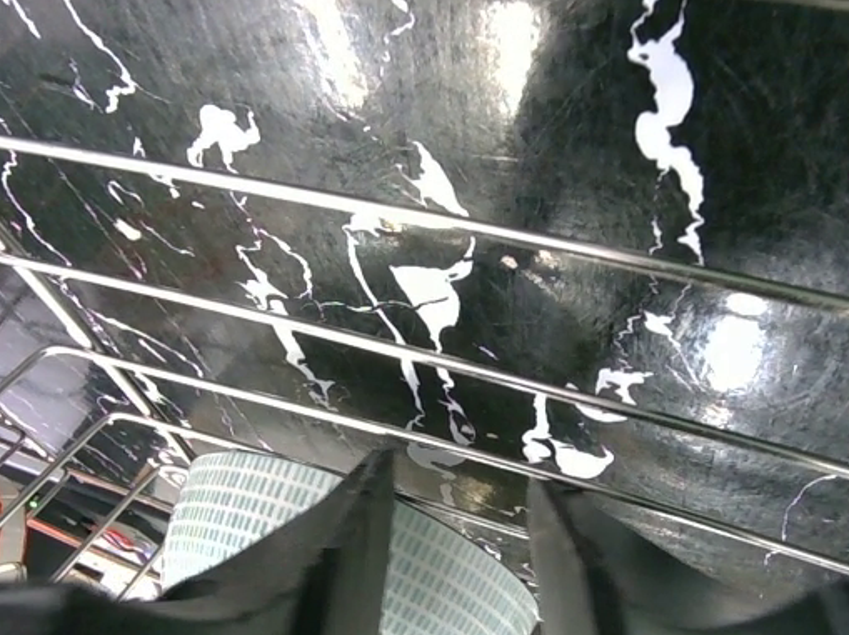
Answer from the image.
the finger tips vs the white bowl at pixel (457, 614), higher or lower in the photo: Higher.
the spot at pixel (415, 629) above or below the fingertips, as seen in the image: Below.
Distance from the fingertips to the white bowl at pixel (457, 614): 4 cm.
